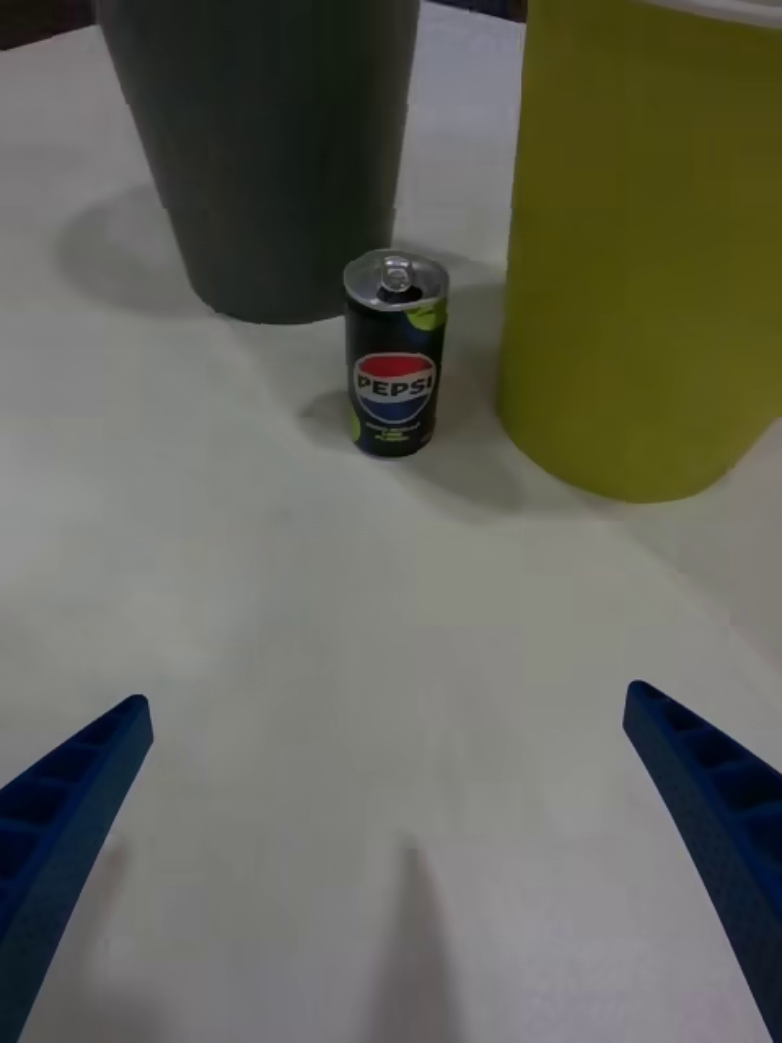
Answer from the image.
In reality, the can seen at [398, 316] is 5 centimeters wide.
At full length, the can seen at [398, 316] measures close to 11 centimeters.
